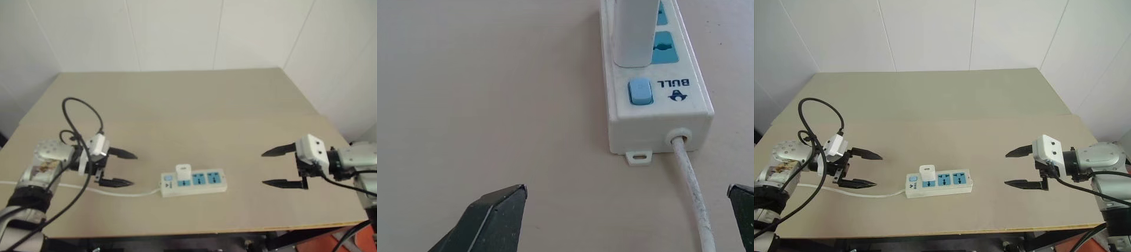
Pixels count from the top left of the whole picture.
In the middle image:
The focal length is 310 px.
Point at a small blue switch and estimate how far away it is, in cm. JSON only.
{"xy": [639, 91], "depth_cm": 16.8}
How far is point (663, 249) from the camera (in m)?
0.16
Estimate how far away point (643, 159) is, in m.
0.18
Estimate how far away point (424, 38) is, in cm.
25.9
